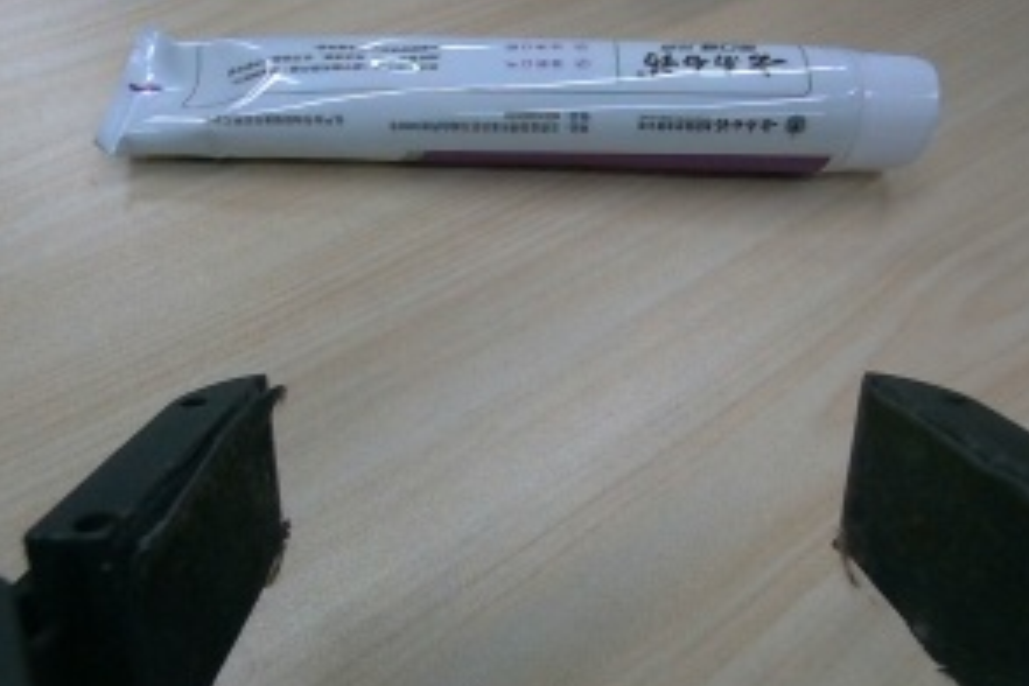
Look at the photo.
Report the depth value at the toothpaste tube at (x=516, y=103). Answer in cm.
About 17.7 cm.

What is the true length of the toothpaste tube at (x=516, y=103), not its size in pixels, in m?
Looks like 0.201 m.

